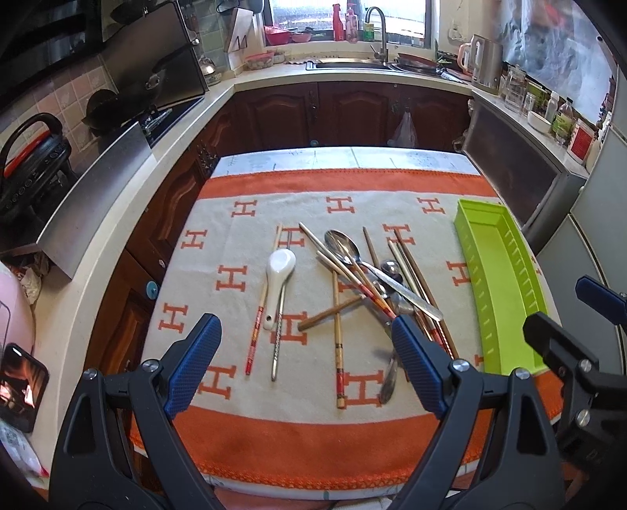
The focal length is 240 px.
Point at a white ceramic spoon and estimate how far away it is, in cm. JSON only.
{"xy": [281, 263], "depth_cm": 33.2}
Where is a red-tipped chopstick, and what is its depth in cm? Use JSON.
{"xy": [264, 289], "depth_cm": 32.0}
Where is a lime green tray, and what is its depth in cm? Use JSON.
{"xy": [504, 278], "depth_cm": 29.4}
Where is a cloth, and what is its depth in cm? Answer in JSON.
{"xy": [260, 436], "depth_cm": 20.4}
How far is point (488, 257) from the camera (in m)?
0.322
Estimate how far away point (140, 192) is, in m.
0.361
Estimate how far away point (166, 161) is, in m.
0.437
